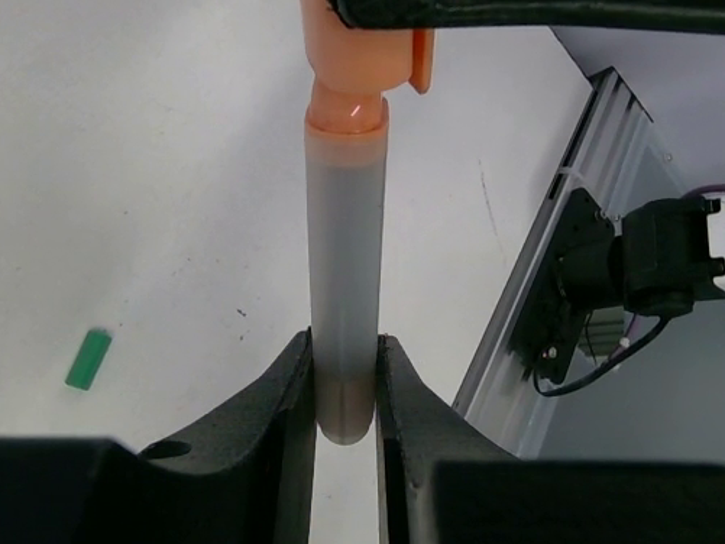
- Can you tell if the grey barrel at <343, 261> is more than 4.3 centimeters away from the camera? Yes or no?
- Yes
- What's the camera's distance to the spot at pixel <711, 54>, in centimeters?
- I'd estimate 59.7 centimeters.
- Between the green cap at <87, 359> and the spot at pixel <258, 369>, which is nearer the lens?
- The green cap at <87, 359>, I think.
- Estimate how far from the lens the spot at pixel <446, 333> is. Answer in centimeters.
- 45.1 centimeters, roughly.
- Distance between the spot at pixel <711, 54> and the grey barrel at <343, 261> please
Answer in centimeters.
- 66.3 centimeters or so.
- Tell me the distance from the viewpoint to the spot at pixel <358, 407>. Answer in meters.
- Looks like 0.127 meters.
